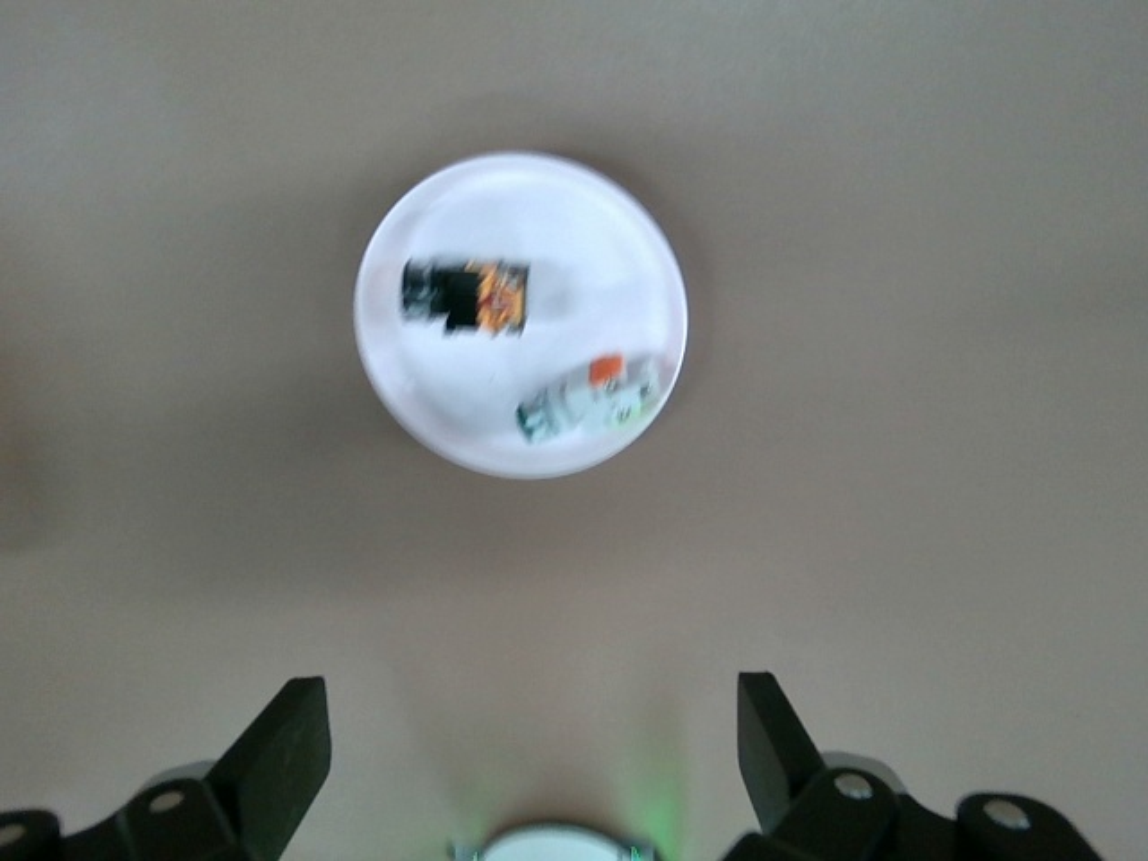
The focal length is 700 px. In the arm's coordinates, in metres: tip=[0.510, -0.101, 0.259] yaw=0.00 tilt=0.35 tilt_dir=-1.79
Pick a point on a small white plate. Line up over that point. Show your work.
Small white plate: pixel (603, 287)
Spot straight below the gripper: (590, 333)
Offset right in the picture: about 0.007 m
Offset up in the picture: about 0.027 m
Picture right, in the arm's axes = (cos(yaw), sin(yaw)) = (cos(0.00), sin(0.00)) = (1.000, 0.000)
Picture up, in the arm's axes = (-sin(yaw), cos(yaw)) = (0.000, 1.000)
Move = offset right * picture right + offset up * picture up = 0.007 * (1.000, 0.000) + 0.027 * (0.000, 1.000) = (0.007, 0.027) m
Goal = tip + move = (0.510, -0.101) + (0.007, 0.027) = (0.517, -0.074) m
Distance to move = sqrt(0.007^2 + 0.027^2) = 0.028 m
Lined up to begin with (within 0.02 m)? 0.028 >= 0.02, so no
